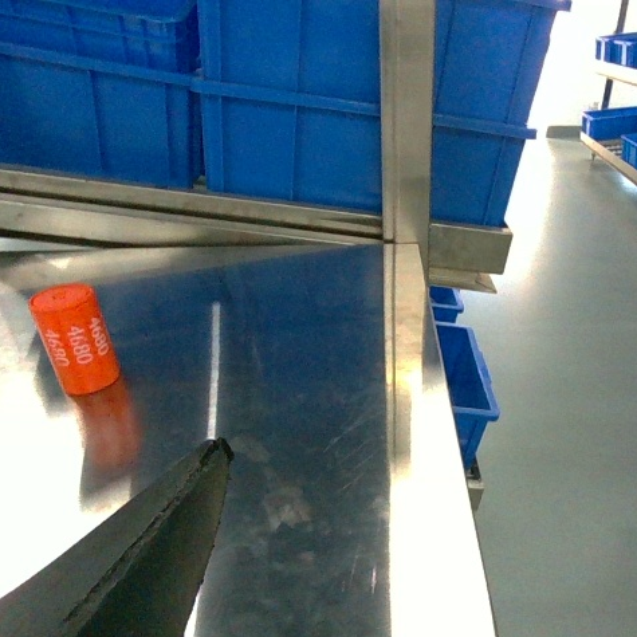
Along the gripper's pointing direction, the orange disc seen at <67, 314> lies ahead of the fingertips by 11.4 in.
With respect to the fingers, the orange disc seen at <67, 314> is located on the left.
